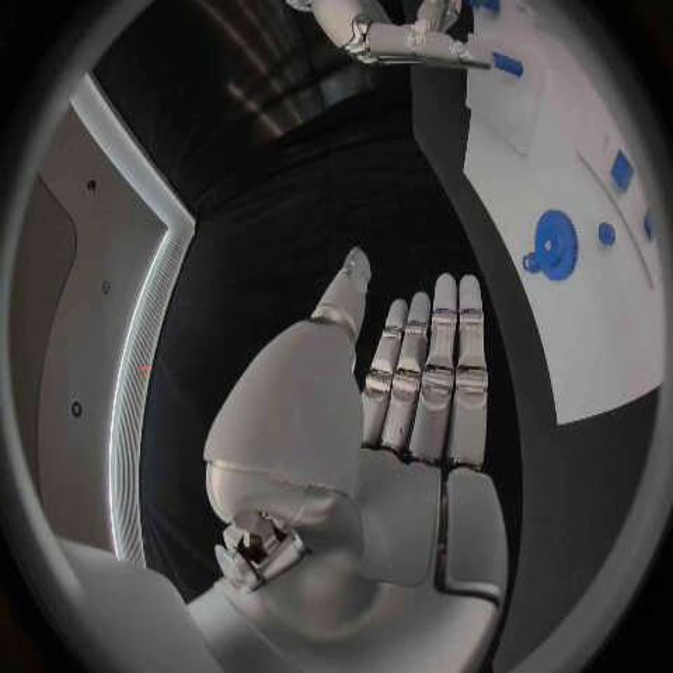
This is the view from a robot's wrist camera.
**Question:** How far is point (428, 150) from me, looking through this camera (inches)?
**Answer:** I'd say 14.7 inches.

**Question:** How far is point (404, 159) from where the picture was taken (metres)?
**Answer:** Around 0.799 metres.

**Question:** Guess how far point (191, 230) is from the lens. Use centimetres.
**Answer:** About 135.0 centimetres from the camera.

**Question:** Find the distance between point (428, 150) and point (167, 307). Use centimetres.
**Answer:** That's roughly 189.7 centimetres.

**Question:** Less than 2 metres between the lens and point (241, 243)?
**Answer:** yes

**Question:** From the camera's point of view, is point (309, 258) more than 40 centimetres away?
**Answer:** yes

